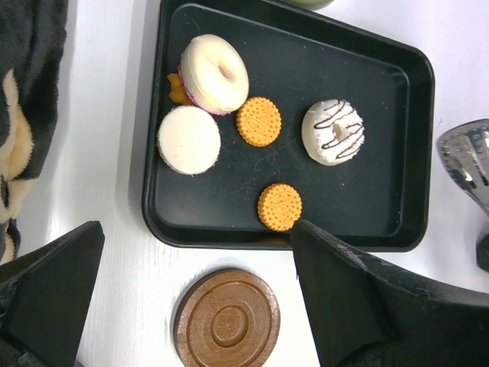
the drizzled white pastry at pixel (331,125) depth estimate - 33.4 cm
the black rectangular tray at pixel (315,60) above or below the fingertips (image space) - above
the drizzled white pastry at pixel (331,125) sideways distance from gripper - 13.6 cm right
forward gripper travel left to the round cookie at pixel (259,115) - 17.6 cm
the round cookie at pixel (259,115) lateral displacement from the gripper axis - 6.0 cm right
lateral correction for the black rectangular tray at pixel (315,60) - 13.1 cm right
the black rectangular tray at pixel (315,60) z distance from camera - 36.2 cm
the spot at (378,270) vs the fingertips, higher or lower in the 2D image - lower
